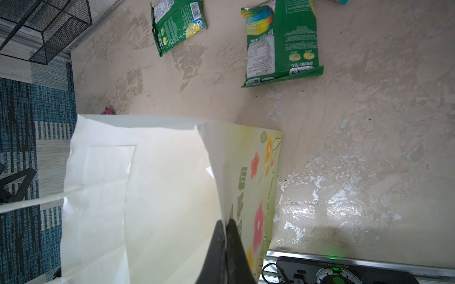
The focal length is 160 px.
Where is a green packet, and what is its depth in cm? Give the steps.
Pixel: (282, 36)
Edges: (247, 45), (316, 34)
Apparent size = sqrt((316 - 247)^2 + (45 - 34)^2) = 70 px
Physical size: about 11.9 cm
Distance from the camera = focal length * physical size / apparent size = 160 * 11.9 / 70 = 27.2 cm
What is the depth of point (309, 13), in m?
0.265
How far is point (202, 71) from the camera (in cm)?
39.0
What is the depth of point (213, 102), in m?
0.377
